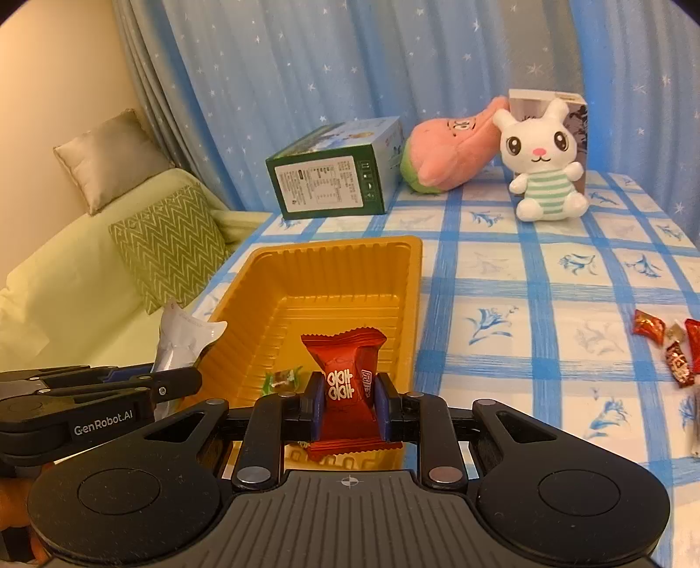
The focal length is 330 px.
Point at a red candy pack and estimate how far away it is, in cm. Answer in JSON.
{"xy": [346, 358], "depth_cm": 14.0}
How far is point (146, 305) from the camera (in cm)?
112.0
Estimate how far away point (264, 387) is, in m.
0.313
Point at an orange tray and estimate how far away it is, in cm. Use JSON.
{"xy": [288, 292], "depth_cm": 42.9}
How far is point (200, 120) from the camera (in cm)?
112.0
